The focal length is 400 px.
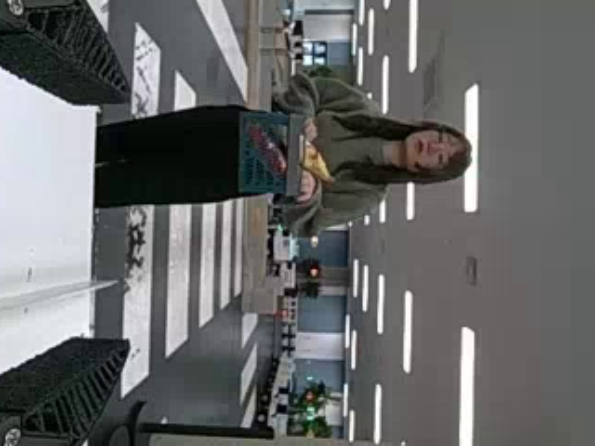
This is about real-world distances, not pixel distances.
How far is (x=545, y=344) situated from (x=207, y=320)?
10.044 feet

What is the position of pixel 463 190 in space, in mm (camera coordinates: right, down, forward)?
(1767, -348, 4354)

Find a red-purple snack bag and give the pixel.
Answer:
(264, 147)

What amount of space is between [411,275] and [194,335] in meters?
3.78

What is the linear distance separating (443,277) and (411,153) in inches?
154.32

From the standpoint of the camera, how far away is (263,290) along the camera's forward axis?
674.1 cm

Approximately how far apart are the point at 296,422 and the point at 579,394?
340.40 inches

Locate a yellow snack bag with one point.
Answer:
(317, 164)

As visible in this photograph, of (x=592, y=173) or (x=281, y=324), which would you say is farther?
(x=281, y=324)

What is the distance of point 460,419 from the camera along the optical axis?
419.8 centimetres

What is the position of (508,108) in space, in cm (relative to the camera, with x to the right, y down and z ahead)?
(177.4, -96.5, 344.3)

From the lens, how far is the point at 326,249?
1406.5cm

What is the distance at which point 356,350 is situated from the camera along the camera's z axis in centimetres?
1187.7

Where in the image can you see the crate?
[250, 175]

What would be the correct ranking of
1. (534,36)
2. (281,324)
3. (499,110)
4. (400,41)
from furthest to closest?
(281,324) → (400,41) → (499,110) → (534,36)

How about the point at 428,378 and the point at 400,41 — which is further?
the point at 400,41

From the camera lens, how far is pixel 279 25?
6.76 metres

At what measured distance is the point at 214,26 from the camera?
4.27 m

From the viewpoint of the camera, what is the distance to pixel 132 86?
237.4 cm

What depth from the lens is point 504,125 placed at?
3481 mm
